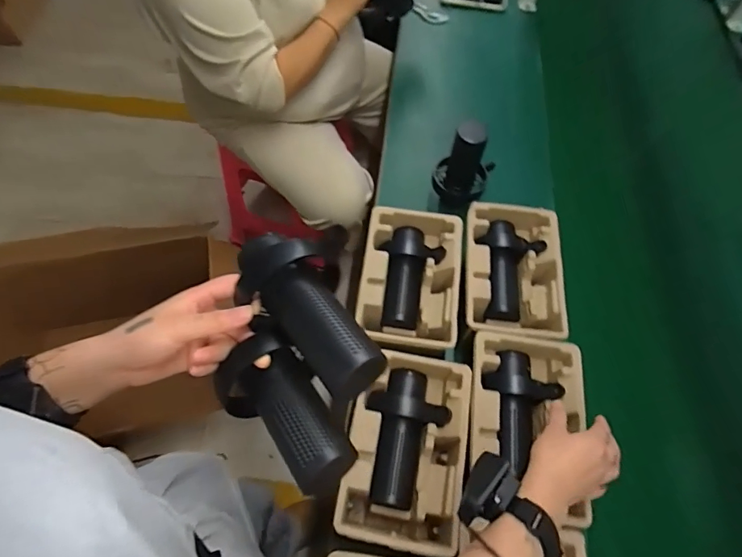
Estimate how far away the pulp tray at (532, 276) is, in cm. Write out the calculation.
Edges: (516, 206), (516, 334)
True span ≈ 20.8 cm
Span in pixels = 334 - 206 = 128 px
Focal length ≈ 450 px
Distance = focal length * true span / span in pixels = 450 * 20.8 / 128 = 73.1 cm
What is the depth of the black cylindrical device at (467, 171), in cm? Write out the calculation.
Edges: (485, 127), (441, 206)
True span ≈ 16.3 cm
Span in pixels = sqrt((485 - 441)^2 + (206 - 127)^2) = 90 px
Distance = focal length * true span / span in pixels = 450 * 16.3 / 90 = 81.5 cm
